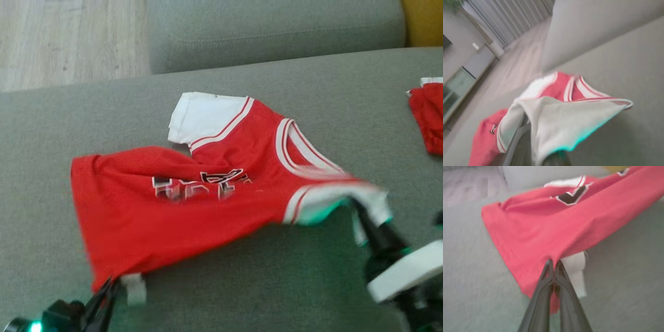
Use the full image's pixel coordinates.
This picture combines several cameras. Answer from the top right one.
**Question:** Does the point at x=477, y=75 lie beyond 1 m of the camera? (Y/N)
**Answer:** Y

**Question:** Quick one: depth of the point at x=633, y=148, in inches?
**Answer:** about 7.2 in

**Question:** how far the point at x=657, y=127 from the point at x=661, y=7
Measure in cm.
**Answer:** about 48.1 cm

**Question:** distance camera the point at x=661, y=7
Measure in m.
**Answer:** about 0.492 m

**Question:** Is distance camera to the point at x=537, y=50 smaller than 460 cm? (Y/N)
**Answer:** Y

